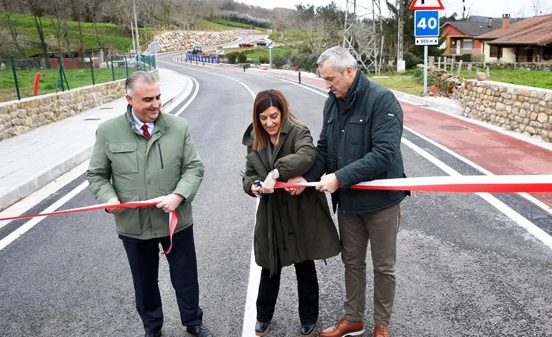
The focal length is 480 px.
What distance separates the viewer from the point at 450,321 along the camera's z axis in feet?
11.7

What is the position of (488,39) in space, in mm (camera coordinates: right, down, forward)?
(25578, -15513, 57646)

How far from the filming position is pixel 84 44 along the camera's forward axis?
217 feet

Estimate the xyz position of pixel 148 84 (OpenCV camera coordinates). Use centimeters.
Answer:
(-81, -53, 308)

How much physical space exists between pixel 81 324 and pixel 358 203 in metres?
2.38

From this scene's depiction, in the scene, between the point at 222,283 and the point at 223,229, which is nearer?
the point at 222,283

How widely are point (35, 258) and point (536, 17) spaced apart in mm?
65664

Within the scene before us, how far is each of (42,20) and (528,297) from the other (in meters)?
76.4

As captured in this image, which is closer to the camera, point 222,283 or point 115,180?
point 115,180

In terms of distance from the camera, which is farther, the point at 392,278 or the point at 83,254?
the point at 83,254

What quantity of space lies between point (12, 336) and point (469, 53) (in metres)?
70.2

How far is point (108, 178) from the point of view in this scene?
3281mm

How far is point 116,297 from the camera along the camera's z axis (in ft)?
13.8

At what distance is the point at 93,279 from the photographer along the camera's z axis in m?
4.57

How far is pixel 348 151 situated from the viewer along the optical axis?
10.3 ft

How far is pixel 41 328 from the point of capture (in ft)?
12.3

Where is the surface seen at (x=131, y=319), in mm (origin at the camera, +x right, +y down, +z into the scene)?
(-1147, 1198, 3845)

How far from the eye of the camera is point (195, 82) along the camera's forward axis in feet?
111

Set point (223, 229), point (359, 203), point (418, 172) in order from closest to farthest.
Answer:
point (359, 203)
point (223, 229)
point (418, 172)

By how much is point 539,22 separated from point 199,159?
60.3 meters

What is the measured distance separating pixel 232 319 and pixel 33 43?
5796 cm

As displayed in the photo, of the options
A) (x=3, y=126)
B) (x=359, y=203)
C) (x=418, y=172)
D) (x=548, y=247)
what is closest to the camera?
(x=359, y=203)

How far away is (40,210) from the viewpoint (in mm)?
6743
